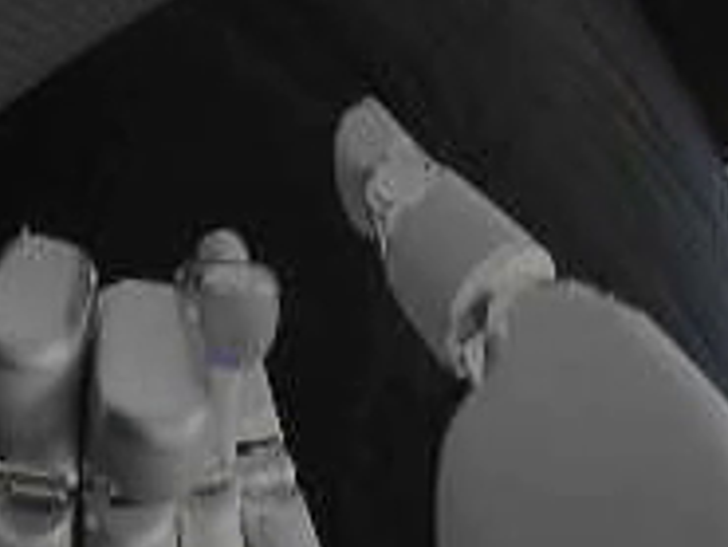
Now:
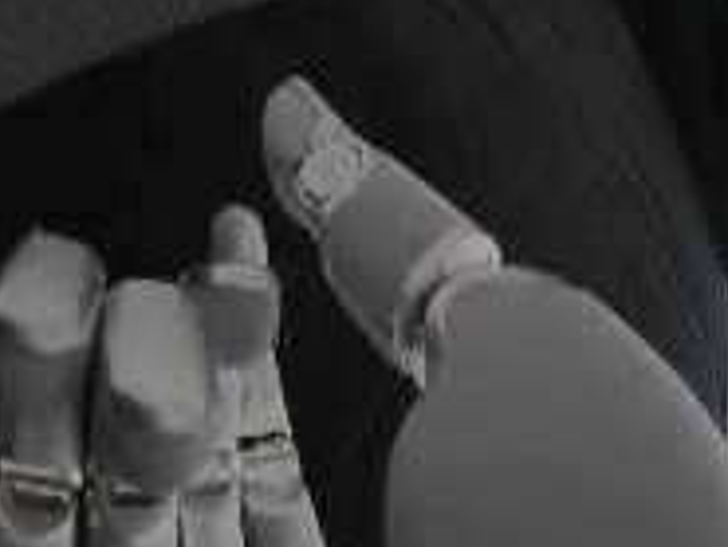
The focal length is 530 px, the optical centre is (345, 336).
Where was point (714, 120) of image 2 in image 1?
[691, 9]
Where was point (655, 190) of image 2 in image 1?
[640, 90]
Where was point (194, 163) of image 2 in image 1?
[172, 154]
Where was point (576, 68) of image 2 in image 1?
out of view
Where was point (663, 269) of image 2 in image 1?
[657, 168]
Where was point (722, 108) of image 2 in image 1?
out of view
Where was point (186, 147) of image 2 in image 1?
[162, 140]
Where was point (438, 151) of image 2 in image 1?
[415, 92]
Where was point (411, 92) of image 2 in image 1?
[380, 39]
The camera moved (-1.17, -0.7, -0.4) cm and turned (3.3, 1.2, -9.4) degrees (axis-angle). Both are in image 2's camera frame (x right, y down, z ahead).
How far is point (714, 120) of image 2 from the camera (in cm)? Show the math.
Match in image 1: (691, 9)
Lens distortion: too large to triangulate
Estimated depth ≈ 226.4 cm
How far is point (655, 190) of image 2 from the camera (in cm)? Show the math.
Match in image 1: (640, 90)
Lens distortion: too large to triangulate
Estimated depth ≈ 188.8 cm
